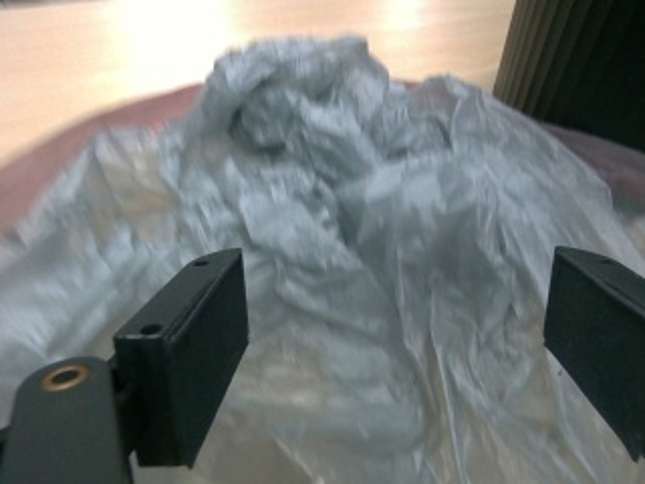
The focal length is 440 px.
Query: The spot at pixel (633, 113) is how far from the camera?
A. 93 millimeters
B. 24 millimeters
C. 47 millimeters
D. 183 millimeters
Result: D. 183 millimeters
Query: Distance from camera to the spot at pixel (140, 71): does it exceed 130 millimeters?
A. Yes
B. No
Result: A. Yes
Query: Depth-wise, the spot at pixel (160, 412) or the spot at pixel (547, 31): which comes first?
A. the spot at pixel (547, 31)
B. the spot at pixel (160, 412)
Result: B. the spot at pixel (160, 412)
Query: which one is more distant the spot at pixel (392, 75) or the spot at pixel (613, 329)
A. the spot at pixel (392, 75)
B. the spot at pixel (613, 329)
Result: A. the spot at pixel (392, 75)
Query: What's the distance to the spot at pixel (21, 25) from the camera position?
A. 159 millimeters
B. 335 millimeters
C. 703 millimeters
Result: B. 335 millimeters
